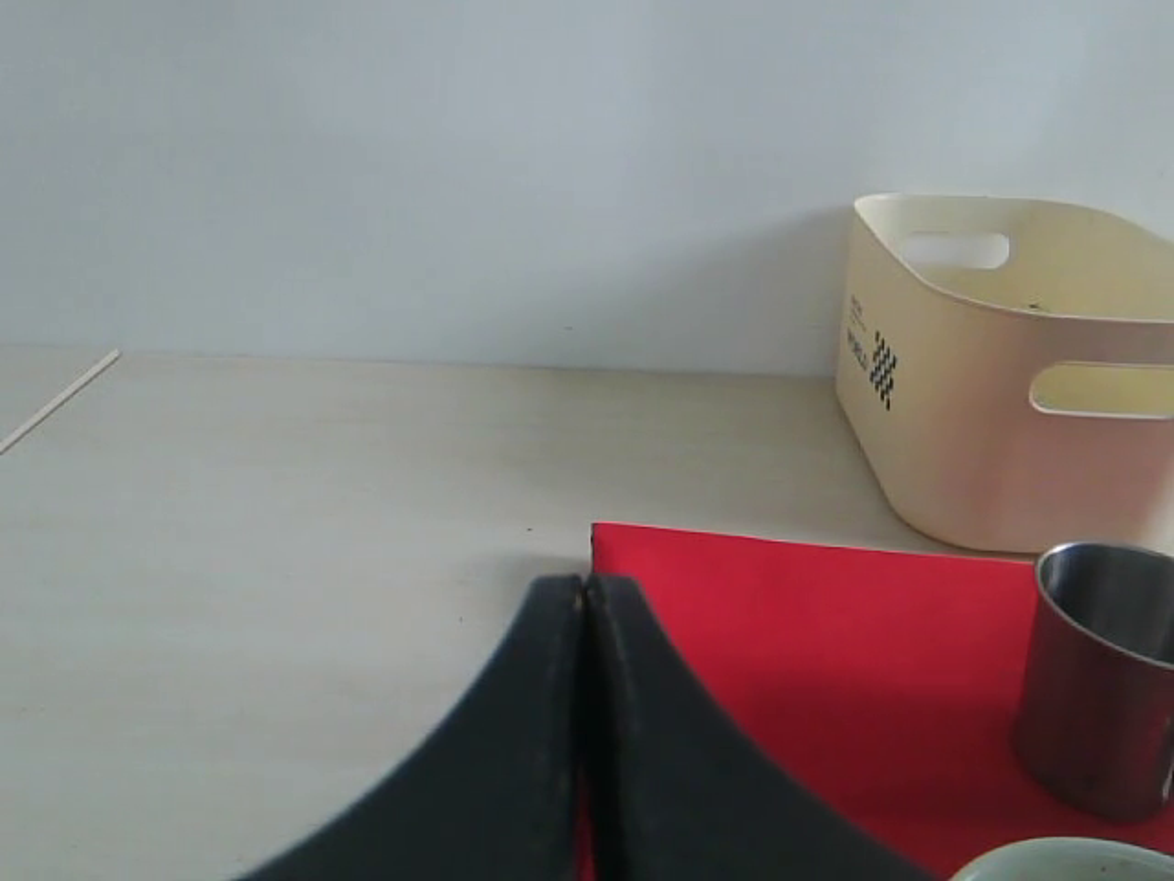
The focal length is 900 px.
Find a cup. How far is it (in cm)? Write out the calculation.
Pixel: (1099, 670)
Edge pixels: (1094, 544), (1094, 814)
Size in pixels = 814 - 544 = 270 px
Actual size ≈ 10.1 cm
Depth = focal length · actual size / size in pixels = 900 · 10.1 / 270 = 33.7 cm
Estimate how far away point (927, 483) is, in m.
0.49
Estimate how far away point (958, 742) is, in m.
0.36
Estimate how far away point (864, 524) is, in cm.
51.7
